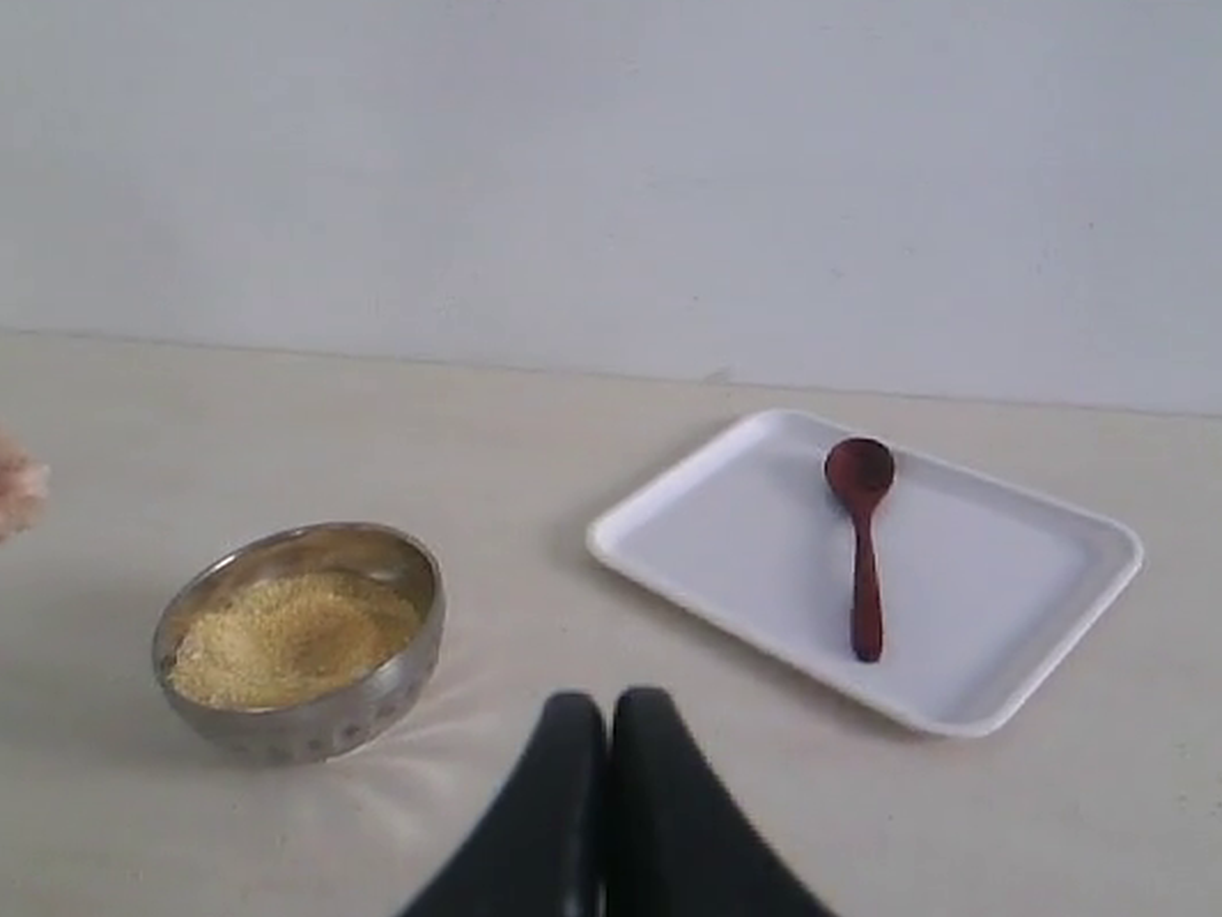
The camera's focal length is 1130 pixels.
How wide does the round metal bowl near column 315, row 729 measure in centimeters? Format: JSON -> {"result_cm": 13.4}
